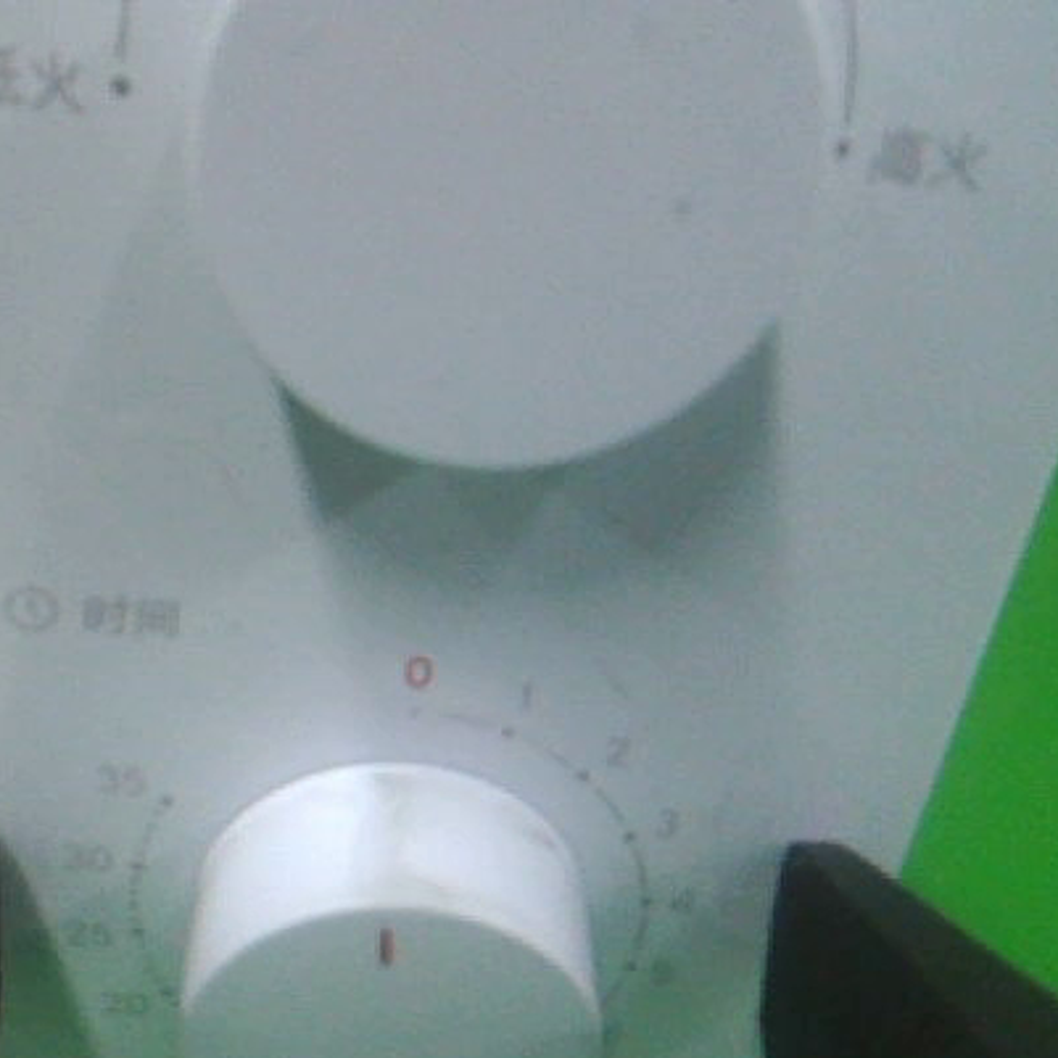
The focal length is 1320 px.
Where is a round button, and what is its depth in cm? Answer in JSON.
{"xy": [497, 225], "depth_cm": 7.6}
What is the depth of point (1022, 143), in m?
0.092
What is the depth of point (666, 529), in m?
0.105
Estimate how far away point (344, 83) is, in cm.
7.3
